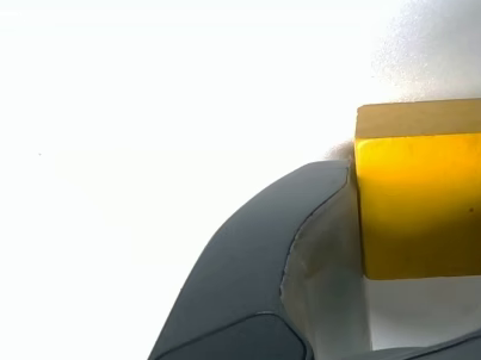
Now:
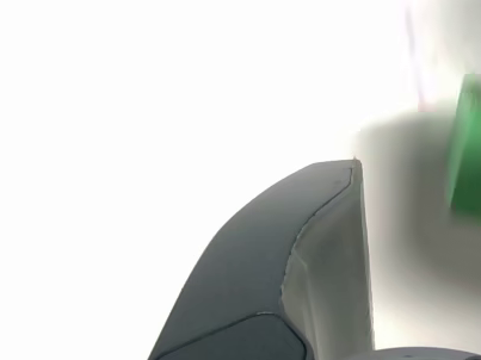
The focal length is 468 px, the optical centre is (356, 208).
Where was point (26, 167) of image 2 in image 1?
out of view
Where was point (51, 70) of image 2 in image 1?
out of view
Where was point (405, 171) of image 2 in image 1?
out of view
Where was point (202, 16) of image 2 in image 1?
out of view
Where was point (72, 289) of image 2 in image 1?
out of view
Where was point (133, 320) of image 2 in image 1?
out of view
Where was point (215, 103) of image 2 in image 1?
out of view
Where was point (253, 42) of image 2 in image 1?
out of view
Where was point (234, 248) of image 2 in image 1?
on the gripper
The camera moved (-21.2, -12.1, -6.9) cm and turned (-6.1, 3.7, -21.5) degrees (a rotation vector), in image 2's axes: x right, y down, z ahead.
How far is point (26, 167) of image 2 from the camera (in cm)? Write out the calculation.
Same point in image 1: out of view, so can't triangulate
Depth ≈ 22.0 cm
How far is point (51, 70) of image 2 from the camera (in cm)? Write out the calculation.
Same point in image 1: out of view, so can't triangulate
Depth ≈ 19.5 cm
